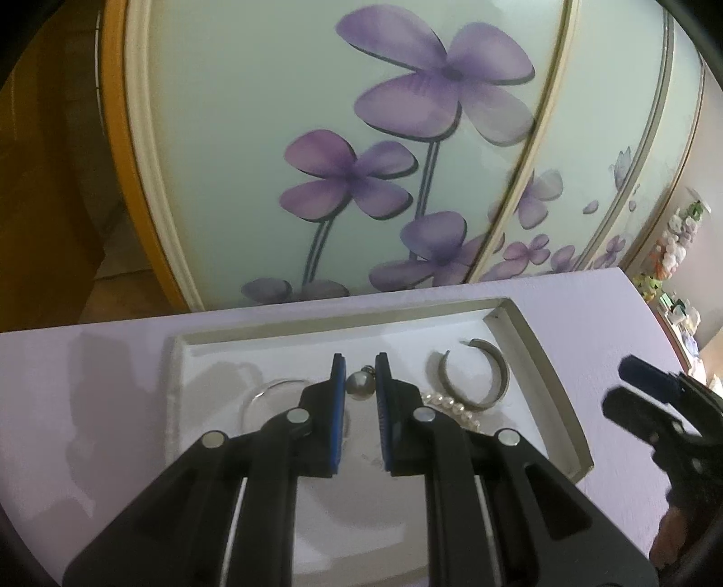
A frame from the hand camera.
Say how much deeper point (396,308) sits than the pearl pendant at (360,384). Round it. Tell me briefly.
The depth of point (396,308) exceeds that of the pearl pendant at (360,384) by 10 centimetres.
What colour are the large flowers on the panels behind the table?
Purple
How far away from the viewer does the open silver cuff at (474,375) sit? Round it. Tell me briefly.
The camera is separated from the open silver cuff at (474,375) by 22 centimetres.
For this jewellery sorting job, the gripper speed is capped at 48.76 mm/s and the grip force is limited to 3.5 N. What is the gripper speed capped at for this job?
48.76 mm/s
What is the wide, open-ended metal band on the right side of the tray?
A cuff bracelet
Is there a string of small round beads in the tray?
Yes, a string of small round beads is partly visible in the tray.
